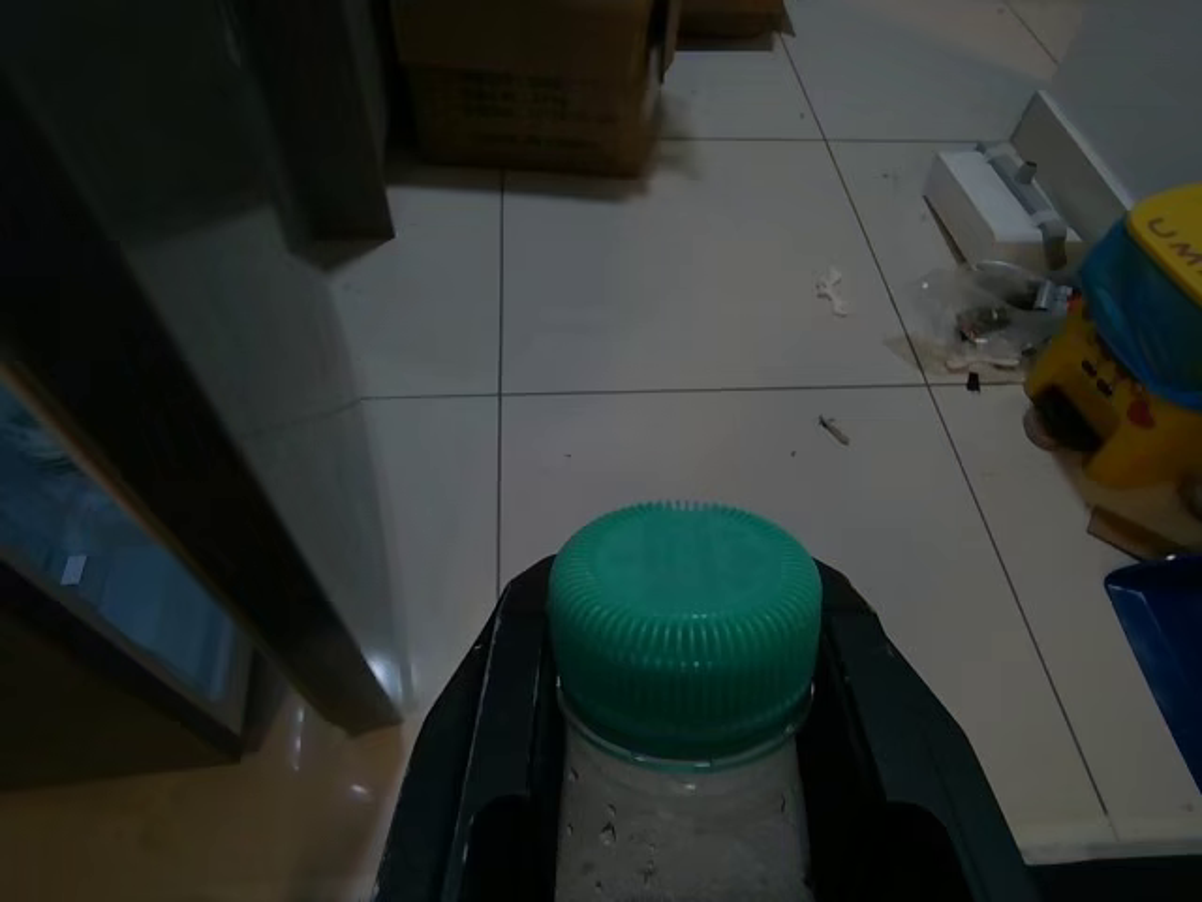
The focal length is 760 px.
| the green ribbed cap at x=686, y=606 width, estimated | 2.5 cm |
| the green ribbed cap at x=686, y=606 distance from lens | 6.6 cm |
